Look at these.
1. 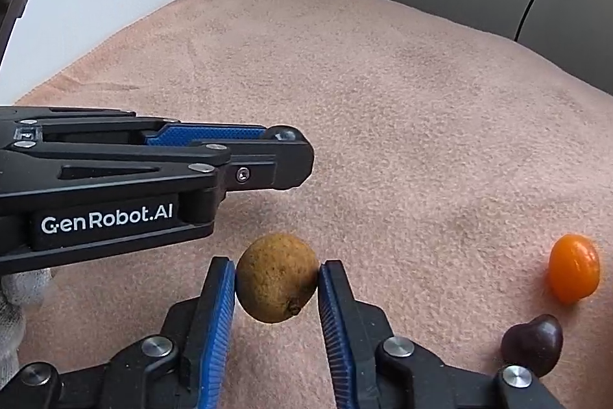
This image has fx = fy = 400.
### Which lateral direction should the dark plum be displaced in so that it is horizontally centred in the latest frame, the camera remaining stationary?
left

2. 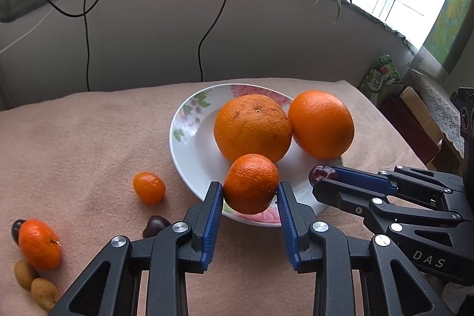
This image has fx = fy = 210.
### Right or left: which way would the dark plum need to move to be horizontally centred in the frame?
right

